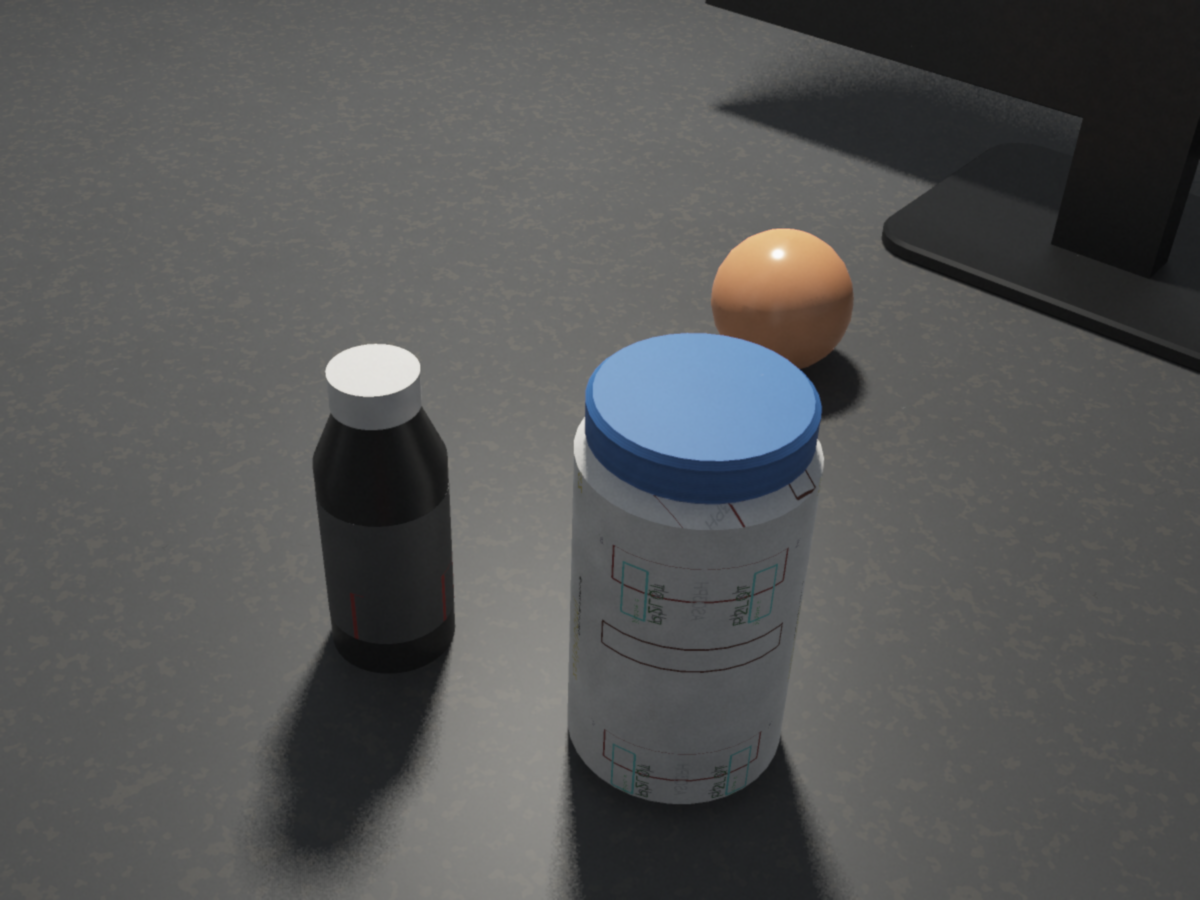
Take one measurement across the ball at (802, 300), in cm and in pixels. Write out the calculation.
True span ≈ 6.3 cm
Edges: (721, 265), (849, 321)
Span in the image = sqrt((849 - 721)^2 + (321 - 265)^2) = 140 px
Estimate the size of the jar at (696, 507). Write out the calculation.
True span ≈ 15.1 cm
Edges: (686, 803), (703, 334)
Span in the image = sqrt((703 - 686)^2 + (803 - 334)^2) = 469 px
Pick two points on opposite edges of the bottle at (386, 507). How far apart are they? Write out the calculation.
True span ≈ 4.3 cm
Edges: (318, 515), (449, 501)
Span in the image = sqrt((449 - 318)^2 + (515 - 501)^2) = 132 px
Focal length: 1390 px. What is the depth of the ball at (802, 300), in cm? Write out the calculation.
Distance from the camera = focal length * true span / span in the image = 1390 * 6.3 / 140 = 62.5 cm
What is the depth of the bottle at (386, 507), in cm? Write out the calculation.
Distance from the camera = focal length * true span / span in the image = 1390 * 4.3 / 132 = 45.3 cm
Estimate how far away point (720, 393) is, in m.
0.395
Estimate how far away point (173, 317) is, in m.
0.682
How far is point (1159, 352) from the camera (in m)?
0.677
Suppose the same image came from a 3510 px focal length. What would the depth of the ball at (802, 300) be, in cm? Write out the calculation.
Distance from the camera = focal length * true span / span in the image = 3510 * 6.3 / 140 = 157.9 cm
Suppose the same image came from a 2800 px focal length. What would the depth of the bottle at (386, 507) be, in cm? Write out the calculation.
Distance from the camera = focal length * true span / span in the image = 2800 * 4.3 / 132 = 91.2 cm
